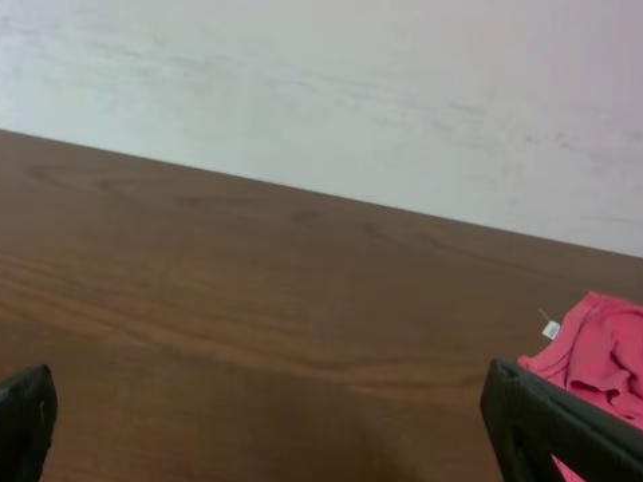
lateral correction for the cloth at pixel x=619, y=359 ... Right.
end effector advance needed to reach the cloth at pixel x=619, y=359 ... 22.9 cm.
